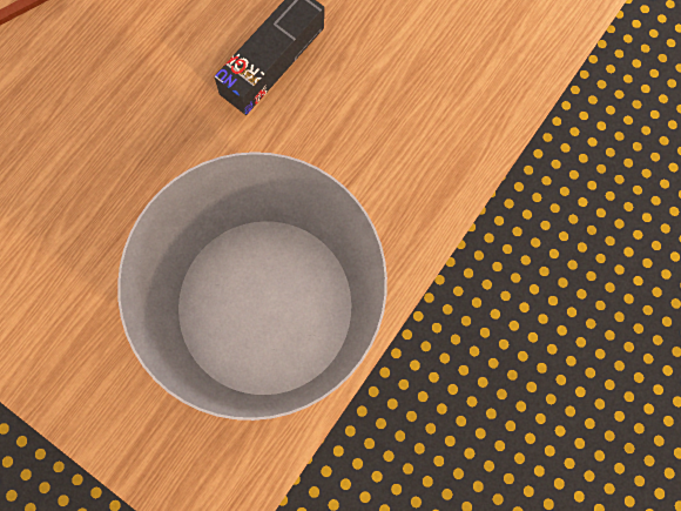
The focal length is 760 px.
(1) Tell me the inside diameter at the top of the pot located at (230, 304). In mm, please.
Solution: 154
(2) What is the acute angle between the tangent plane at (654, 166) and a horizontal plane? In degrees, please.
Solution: 0
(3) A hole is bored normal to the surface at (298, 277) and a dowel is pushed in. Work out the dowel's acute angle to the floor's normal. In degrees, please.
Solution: 0
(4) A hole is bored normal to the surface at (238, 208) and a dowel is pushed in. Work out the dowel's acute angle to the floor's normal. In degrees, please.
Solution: 84
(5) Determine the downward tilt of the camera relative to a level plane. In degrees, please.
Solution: 80
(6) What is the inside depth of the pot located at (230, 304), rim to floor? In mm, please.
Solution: 133
